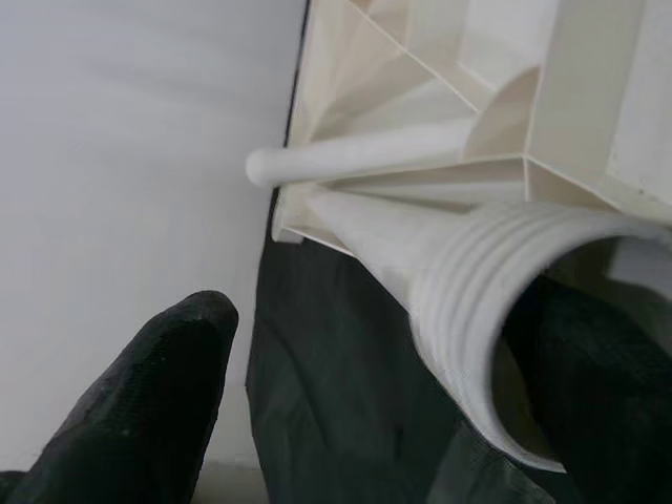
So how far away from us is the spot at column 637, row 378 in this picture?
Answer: 0.061 m
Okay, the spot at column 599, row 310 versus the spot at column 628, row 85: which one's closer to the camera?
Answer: The spot at column 599, row 310
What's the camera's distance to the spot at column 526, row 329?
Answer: 0.081 m
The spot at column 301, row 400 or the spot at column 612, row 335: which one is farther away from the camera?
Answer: The spot at column 301, row 400
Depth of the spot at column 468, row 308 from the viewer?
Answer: 0.071 m
